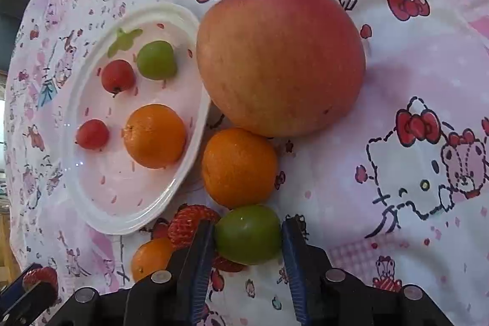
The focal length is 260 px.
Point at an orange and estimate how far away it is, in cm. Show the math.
Pixel: (238, 159)
Edges: (232, 128), (246, 205)
Size in the image = sqrt((246 - 232)^2 + (205 - 128)^2) = 78 px
Real size ≈ 3.9 cm
Depth = focal length * real size / size in the image = 260 * 3.9 / 78 = 13.0 cm
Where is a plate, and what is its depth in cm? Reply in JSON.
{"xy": [117, 196], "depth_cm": 20.7}
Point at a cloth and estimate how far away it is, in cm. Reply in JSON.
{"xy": [455, 180], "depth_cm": 8.8}
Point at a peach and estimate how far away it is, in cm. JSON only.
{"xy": [280, 54], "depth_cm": 8.9}
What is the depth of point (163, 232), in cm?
17.7
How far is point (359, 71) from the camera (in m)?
0.10
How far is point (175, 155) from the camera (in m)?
0.17
